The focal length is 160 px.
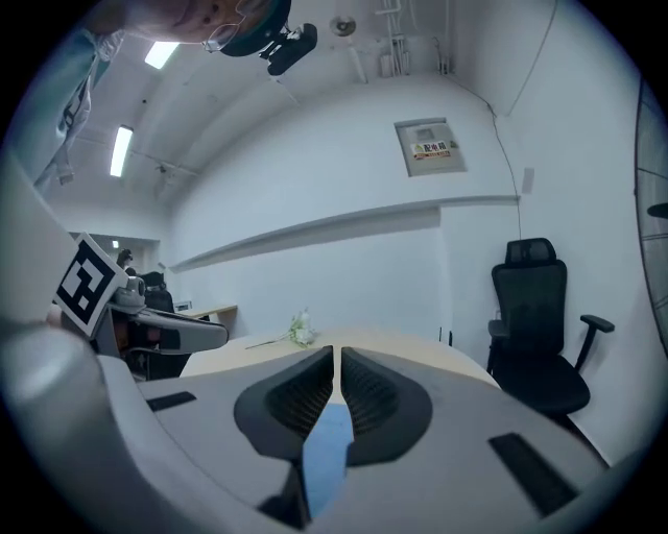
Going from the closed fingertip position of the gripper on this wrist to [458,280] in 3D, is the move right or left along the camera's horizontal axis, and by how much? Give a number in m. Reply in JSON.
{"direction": "right", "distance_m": 0.830}

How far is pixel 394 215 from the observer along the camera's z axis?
1187 mm

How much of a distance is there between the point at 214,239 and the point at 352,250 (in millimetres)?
1845

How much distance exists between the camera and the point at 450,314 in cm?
96.1

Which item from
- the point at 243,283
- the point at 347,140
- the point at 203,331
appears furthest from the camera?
the point at 243,283

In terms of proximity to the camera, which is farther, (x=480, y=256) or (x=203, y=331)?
(x=480, y=256)

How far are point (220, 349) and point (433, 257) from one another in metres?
1.402

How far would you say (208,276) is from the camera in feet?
6.695

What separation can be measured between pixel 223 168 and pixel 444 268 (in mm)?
2969

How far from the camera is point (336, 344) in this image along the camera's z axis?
61.5 cm

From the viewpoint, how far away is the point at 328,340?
660mm

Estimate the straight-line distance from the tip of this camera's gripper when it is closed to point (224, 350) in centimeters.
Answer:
70.6

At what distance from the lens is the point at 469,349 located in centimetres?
86.5

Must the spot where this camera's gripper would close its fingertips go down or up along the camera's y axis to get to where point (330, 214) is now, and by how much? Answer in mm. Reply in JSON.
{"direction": "up", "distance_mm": 466}

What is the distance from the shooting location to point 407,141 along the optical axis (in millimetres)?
1035

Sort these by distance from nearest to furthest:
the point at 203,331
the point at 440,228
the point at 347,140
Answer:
the point at 203,331 < the point at 440,228 < the point at 347,140

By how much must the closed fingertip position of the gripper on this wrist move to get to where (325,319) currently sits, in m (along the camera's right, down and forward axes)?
(-0.114, 0.423, 1.262)

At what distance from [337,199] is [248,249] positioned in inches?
47.81

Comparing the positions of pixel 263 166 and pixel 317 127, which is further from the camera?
pixel 263 166

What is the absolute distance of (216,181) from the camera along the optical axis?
1.846m

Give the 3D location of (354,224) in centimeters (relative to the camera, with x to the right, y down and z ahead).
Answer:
(13.2, -35.2, 129.7)

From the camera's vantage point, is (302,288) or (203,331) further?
(302,288)

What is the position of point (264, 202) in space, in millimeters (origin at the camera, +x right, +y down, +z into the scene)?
(-752, -649, 1456)

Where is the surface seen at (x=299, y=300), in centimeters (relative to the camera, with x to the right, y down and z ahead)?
(-37.7, 32.8, 146.3)

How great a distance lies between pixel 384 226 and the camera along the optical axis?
1.211m

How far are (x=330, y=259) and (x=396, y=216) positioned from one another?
65.0 cm

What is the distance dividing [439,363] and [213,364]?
753 mm
